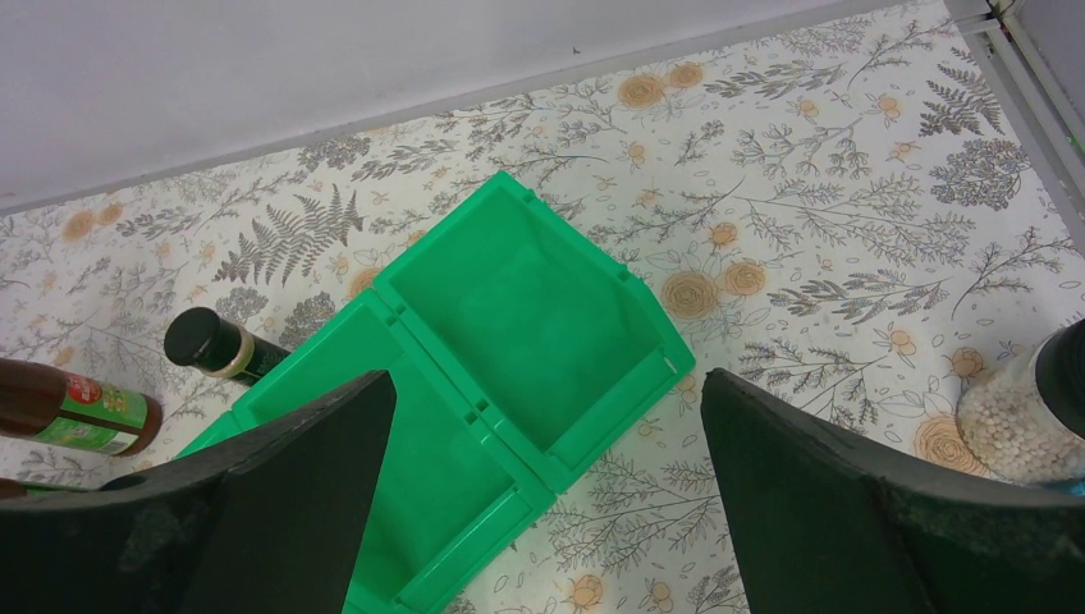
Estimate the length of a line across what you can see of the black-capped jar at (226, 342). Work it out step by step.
Physical span ~ 3.8 cm
Edge pixels: (210, 375), (237, 324)
Span in pixels = sqrt((237 - 210)**2 + (375 - 324)**2) = 58 px
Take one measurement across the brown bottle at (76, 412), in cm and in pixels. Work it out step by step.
Physical span ~ 5.1 cm
Edge pixels: (70, 446), (83, 377)
Span in pixels = sqrt((83 - 70)**2 + (446 - 377)**2) = 70 px
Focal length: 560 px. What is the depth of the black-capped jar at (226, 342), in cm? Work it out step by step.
Distance = focal length * physical span / span in pixels = 560 * 3.8 / 58 = 36.7 cm
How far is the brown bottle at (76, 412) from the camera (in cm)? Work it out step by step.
Distance = focal length * physical span / span in pixels = 560 * 5.1 / 70 = 40.8 cm
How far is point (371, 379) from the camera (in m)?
0.13
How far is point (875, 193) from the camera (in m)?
0.40
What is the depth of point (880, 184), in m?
0.40
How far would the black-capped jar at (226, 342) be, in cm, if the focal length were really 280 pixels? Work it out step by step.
Distance = focal length * physical span / span in pixels = 280 * 3.8 / 58 = 18.3 cm
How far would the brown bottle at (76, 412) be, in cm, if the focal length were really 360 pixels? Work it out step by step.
Distance = focal length * physical span / span in pixels = 360 * 5.1 / 70 = 26.2 cm
